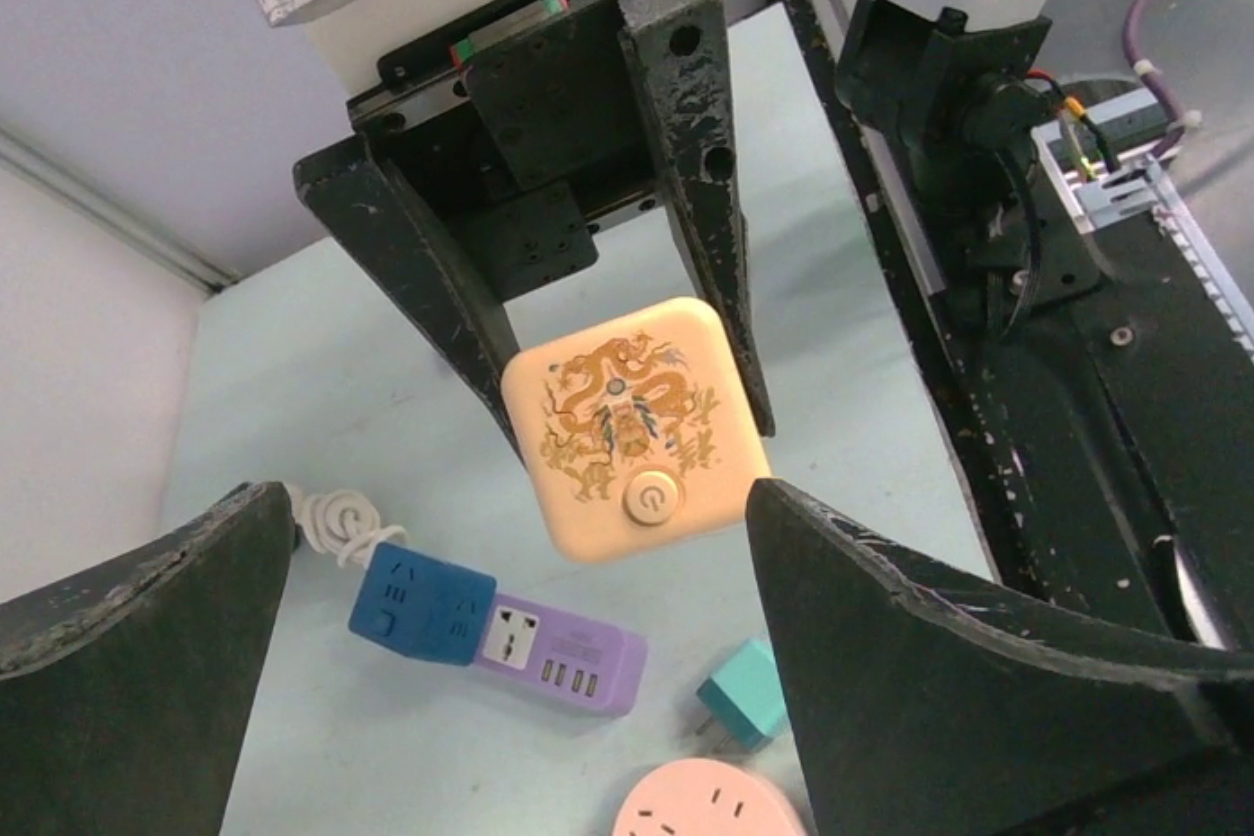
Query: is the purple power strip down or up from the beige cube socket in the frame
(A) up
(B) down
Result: (B) down
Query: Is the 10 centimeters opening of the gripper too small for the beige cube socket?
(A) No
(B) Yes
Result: (A) No
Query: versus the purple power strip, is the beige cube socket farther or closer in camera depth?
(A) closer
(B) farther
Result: (A) closer
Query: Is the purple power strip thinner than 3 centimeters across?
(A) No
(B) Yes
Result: (A) No
